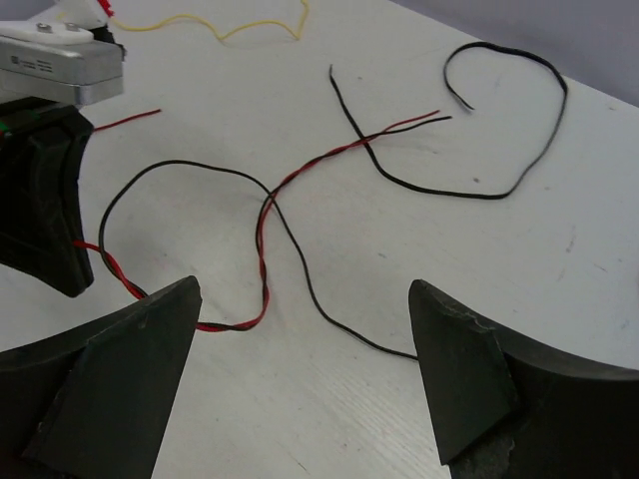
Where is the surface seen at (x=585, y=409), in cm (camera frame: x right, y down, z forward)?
(3.8, 2.3, 5.5)

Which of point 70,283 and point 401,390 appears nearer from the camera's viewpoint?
point 70,283

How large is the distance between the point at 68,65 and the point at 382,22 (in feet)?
1.665

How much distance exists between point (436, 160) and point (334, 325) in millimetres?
223

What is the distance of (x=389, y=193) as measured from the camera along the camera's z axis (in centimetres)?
42.0

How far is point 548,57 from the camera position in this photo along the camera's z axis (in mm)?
503

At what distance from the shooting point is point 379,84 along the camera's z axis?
1.653ft

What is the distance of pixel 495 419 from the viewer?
0.265ft

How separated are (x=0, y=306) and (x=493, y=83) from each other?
60.7 cm

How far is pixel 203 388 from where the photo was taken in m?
0.331

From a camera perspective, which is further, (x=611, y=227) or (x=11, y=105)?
(x=611, y=227)

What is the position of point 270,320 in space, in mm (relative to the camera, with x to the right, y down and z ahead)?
(-46, 69, 358)

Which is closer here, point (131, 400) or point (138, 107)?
point (131, 400)

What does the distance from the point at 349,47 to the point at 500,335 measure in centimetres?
54.0

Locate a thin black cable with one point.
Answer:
(307,272)

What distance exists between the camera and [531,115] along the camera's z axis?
0.464 meters

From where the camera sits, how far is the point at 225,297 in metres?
0.371

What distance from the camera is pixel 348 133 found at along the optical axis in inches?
18.31
